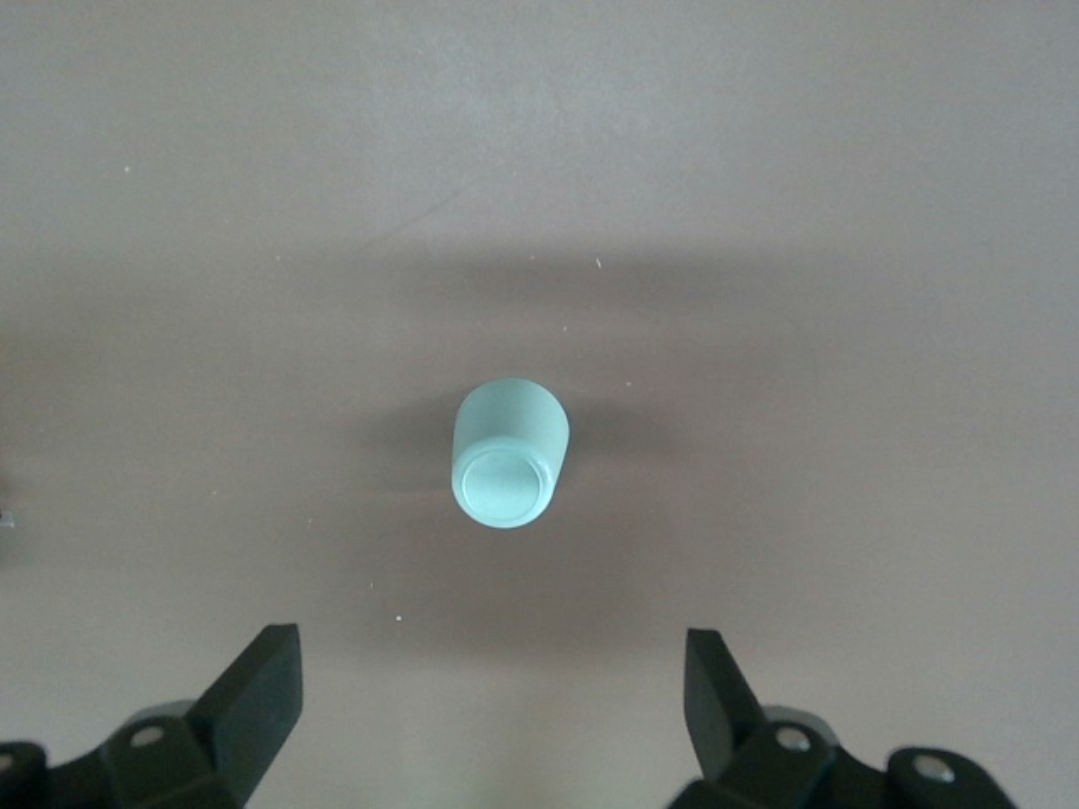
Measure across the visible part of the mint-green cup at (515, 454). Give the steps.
True span ≈ 6.4 cm
Edges: (453, 444), (561, 462)
Span in the image = √((561 − 453)² + (462 − 444)²) = 109 px
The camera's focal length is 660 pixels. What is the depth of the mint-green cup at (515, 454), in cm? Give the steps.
Depth = focal length × true span / span in the image = 660 × 6.4 / 109 = 38.8 cm
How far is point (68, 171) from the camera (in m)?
0.39
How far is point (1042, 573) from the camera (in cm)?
46.9
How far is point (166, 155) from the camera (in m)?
0.38
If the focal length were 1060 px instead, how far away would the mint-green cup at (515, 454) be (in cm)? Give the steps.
Depth = focal length × true span / span in the image = 1060 × 6.4 / 109 = 62.2 cm
